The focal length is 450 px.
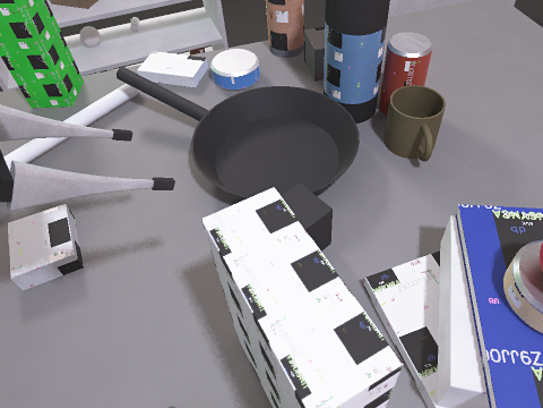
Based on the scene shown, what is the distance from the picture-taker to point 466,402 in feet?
1.291

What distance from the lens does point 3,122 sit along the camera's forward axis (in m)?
0.361

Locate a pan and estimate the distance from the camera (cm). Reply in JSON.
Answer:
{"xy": [265, 137], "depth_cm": 69.9}

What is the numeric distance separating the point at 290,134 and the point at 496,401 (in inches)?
18.35

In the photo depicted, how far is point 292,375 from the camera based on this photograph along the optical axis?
0.843 feet

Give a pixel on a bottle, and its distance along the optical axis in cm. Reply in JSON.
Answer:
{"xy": [284, 2], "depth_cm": 76.4}

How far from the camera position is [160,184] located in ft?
1.179

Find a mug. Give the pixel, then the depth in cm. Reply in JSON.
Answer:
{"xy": [412, 129], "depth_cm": 61.3}

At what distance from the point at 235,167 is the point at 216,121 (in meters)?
0.085

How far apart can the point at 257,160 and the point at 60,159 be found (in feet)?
0.995

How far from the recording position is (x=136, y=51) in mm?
1692

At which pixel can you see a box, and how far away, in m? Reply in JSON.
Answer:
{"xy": [27, 37], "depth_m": 0.691}

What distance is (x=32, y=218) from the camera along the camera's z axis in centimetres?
59.3

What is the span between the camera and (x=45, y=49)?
2.332 ft

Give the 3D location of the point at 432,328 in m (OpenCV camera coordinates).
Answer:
(0.170, 0.130, 0.465)

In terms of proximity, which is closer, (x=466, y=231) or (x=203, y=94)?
(x=466, y=231)

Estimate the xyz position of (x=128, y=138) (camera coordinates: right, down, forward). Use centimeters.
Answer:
(-13.3, -6.1, 42.6)

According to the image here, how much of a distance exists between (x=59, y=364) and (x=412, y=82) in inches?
22.81

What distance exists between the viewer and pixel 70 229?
58.0 cm
